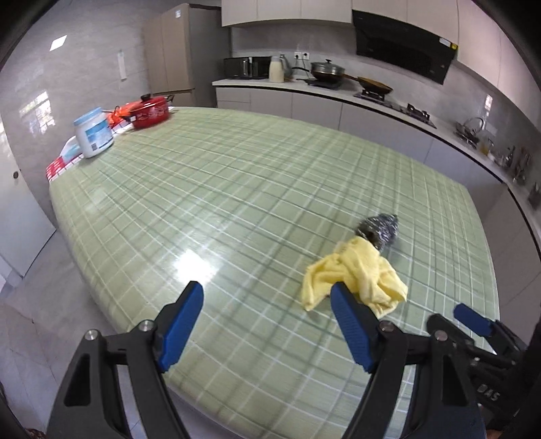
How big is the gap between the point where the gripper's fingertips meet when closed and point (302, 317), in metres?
0.099

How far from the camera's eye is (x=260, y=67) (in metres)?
1.540

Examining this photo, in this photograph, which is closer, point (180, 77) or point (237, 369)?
point (237, 369)

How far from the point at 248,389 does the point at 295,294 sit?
0.114 meters

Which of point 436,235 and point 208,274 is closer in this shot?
point 208,274

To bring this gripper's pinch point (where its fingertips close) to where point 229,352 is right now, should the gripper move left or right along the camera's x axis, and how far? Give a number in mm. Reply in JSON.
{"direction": "left", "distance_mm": 34}

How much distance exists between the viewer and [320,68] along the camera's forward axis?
136.0 cm

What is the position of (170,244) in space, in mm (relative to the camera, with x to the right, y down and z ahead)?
(-130, 18, 266)

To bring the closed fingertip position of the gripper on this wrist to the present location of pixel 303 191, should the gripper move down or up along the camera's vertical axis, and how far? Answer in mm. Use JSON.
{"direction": "up", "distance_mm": 100}

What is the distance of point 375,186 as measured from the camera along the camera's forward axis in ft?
1.163

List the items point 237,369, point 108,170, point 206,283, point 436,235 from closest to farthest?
point 237,369
point 206,283
point 436,235
point 108,170

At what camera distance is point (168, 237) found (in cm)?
27.5

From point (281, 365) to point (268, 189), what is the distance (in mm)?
262

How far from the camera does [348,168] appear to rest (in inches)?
15.40

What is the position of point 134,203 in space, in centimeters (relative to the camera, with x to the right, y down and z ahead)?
(-24.1, -5.1, 32.8)

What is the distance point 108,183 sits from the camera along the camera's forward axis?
38.4cm

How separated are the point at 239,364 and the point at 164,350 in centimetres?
13.6

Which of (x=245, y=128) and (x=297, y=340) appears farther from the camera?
(x=245, y=128)

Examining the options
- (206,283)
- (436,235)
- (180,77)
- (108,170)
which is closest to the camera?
(206,283)

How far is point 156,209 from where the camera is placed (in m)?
0.313

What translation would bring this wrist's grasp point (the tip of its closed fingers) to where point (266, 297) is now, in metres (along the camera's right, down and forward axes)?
(0.002, 0.037, 0.088)

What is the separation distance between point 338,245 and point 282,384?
185mm

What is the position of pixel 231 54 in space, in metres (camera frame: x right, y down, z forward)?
(-0.390, -2.115, 1.790)

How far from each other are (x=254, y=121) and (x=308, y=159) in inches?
10.53

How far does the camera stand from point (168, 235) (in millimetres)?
277

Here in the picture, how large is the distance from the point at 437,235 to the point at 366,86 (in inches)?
66.42

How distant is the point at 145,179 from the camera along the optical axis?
0.379 meters
